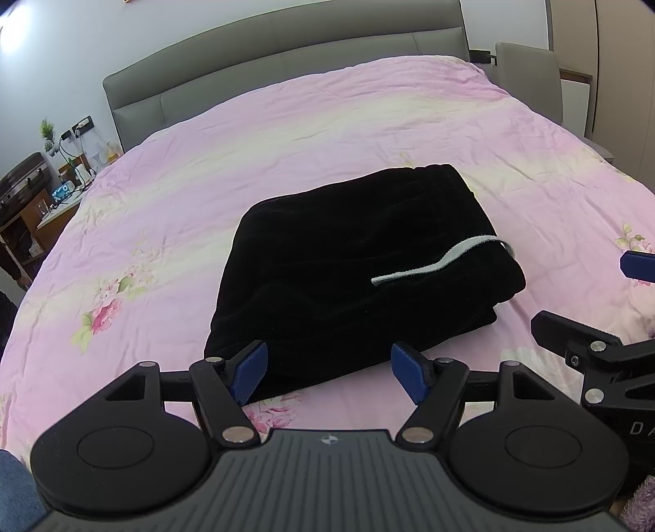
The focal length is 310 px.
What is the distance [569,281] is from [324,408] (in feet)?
1.163

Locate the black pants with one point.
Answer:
[352, 262]

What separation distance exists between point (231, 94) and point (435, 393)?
1544mm

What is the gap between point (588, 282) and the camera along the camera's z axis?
12.27 inches

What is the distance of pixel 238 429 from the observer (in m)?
0.064

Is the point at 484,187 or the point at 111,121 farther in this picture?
the point at 111,121

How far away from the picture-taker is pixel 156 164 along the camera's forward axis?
0.899 m

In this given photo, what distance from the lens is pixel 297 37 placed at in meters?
1.110

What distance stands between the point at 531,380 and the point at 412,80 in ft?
3.821

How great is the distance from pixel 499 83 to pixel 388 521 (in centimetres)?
158.5

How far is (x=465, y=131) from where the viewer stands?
681 millimetres

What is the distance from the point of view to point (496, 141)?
621 mm

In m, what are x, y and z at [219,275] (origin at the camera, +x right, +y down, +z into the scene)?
(-0.173, -0.005, 0.446)

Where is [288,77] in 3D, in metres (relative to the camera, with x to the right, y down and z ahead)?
(-0.205, -0.942, 1.190)

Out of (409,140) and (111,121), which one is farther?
(111,121)

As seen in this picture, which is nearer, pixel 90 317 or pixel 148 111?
pixel 90 317

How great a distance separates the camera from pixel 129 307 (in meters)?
0.437

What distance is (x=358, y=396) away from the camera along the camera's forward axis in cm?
28.5
